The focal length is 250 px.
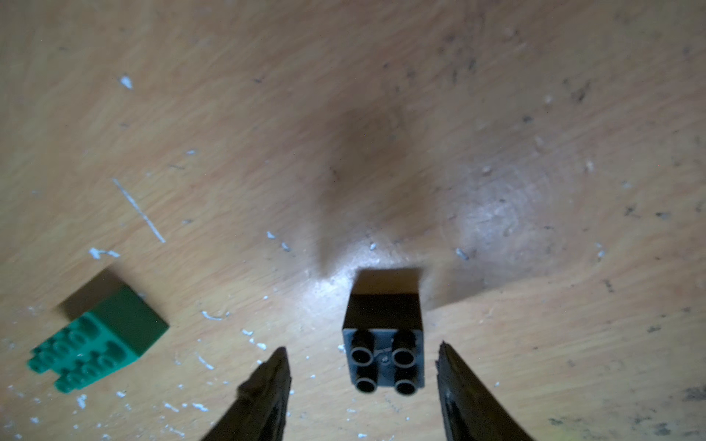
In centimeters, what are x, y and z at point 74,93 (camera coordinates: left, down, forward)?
(10.6, -4.4, 9.3)

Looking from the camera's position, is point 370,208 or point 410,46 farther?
point 370,208

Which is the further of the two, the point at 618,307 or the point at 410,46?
the point at 618,307

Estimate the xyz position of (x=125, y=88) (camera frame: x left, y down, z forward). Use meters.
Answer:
(0.084, -0.044, 0.089)

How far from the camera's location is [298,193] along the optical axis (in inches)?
3.80

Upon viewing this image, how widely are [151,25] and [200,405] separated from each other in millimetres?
197

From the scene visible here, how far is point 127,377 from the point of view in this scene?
0.533ft

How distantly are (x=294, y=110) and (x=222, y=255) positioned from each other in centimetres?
7.1

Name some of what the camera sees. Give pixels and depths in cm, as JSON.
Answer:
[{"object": "black brick", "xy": [383, 358], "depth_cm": 9.6}]

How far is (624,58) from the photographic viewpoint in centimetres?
6.8

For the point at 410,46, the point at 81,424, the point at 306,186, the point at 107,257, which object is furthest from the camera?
the point at 81,424

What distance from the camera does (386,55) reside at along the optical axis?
75mm

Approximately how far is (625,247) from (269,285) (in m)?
0.141

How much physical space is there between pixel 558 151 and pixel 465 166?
28 millimetres

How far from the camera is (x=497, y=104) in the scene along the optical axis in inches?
3.01

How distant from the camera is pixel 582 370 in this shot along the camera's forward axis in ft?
0.366

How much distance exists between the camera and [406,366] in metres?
0.087

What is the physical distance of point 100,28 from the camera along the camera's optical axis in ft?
0.272
